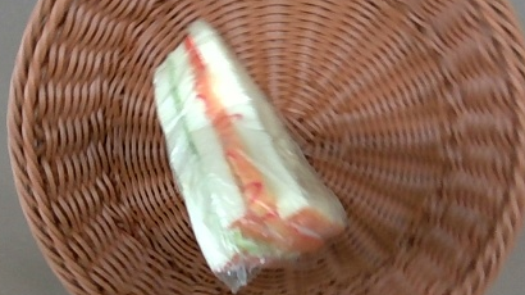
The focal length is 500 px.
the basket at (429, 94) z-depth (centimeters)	30.6
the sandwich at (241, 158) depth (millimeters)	219
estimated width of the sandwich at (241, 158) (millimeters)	58
